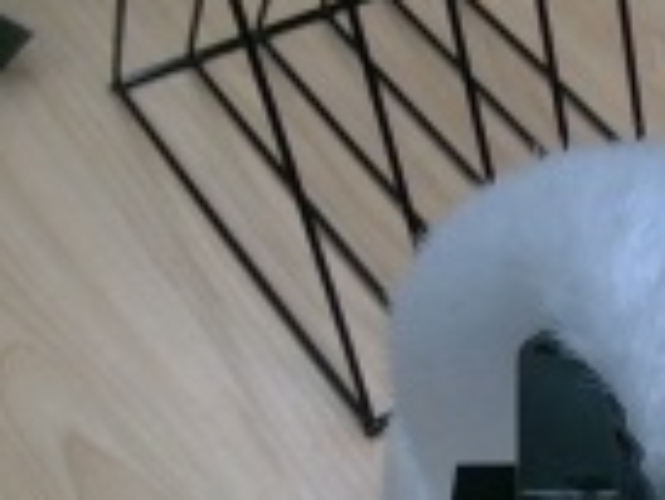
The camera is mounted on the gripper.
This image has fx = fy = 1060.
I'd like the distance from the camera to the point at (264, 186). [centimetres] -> Estimated at 42cm.
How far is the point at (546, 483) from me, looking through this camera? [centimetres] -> It's roughly 8cm from the lens.
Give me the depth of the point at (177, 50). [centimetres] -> It's about 47cm away.
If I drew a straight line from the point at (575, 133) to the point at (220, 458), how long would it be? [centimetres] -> roughly 20cm
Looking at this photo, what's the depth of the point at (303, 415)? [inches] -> Its depth is about 14in.
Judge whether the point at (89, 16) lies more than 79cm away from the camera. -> No
